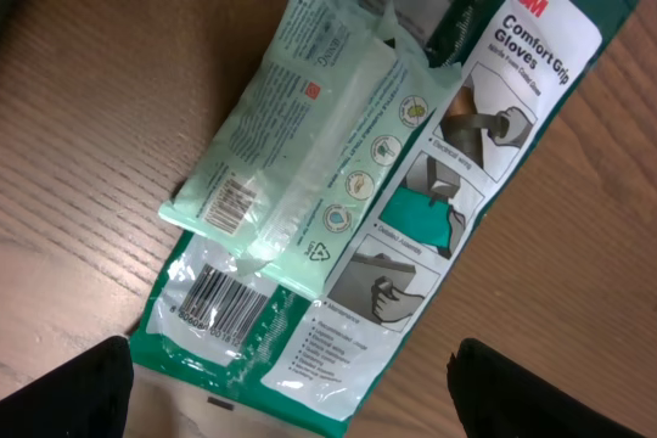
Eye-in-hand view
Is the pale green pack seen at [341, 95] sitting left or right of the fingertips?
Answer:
right
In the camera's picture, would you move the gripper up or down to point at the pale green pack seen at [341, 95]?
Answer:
up
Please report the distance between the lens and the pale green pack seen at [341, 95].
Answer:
about 15.5 cm
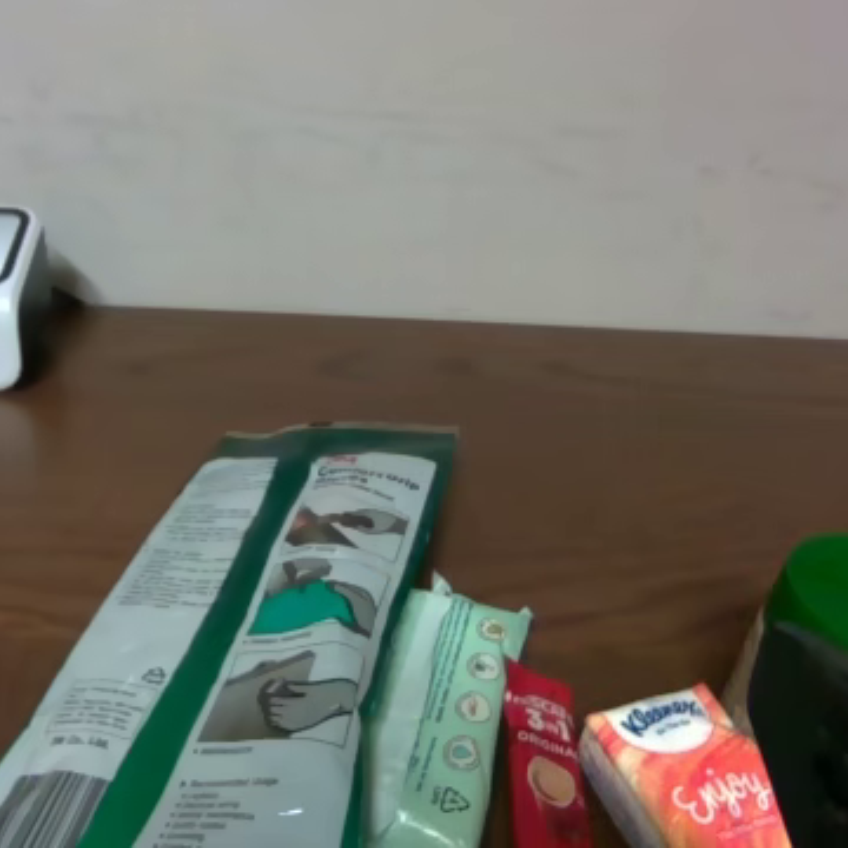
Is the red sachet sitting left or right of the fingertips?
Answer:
right
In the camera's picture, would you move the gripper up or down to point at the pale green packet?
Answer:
down
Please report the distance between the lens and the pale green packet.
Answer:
about 25.9 cm
